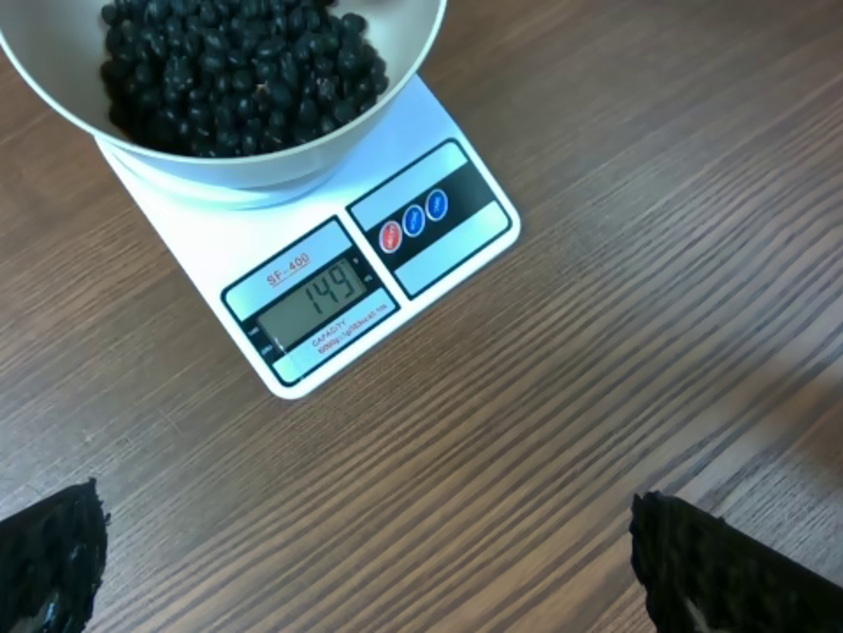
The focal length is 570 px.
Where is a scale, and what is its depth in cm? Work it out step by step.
Location: (320, 257)
Opposite edges: (191, 277), (438, 103)
Size in the image = √((438 - 191)² + (277 - 103)²) = 302 px
Real size ≈ 14.9 cm
Depth = focal length · real size / size in the image = 570 · 14.9 / 302 = 28.1 cm
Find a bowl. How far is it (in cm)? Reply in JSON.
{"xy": [51, 32], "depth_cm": 22.1}
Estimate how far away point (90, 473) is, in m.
0.27
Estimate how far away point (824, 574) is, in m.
0.29
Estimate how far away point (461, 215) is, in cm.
28.5
